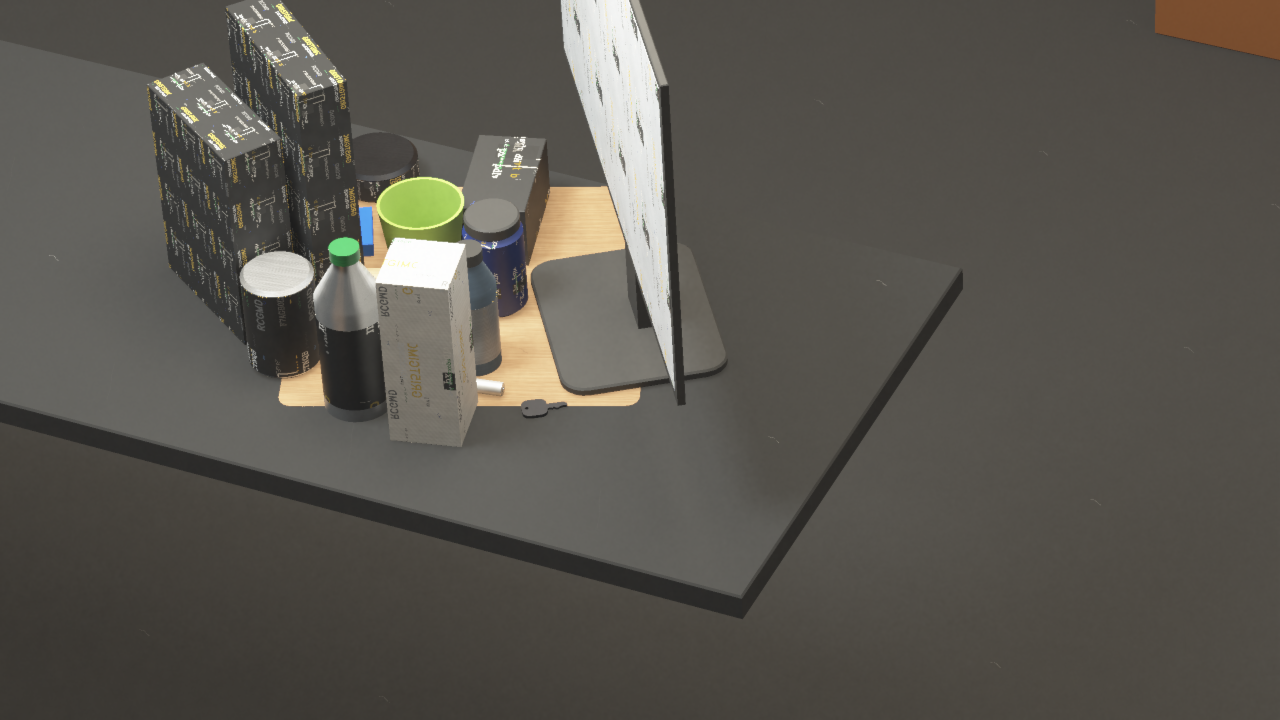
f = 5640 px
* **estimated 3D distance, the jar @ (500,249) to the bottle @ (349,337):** 0.7 feet
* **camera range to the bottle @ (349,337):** 18.1 feet
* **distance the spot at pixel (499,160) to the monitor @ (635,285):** 0.8 feet
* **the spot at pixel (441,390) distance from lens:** 18.1 feet
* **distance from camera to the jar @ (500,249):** 18.5 feet
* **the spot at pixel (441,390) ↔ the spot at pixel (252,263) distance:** 0.8 feet
